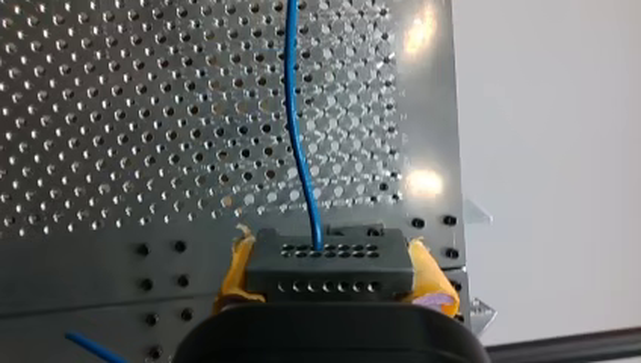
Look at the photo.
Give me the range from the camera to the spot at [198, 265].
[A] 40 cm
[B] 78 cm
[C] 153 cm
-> A
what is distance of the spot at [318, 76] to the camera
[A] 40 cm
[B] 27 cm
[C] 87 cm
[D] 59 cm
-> A
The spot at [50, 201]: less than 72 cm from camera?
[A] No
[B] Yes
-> B
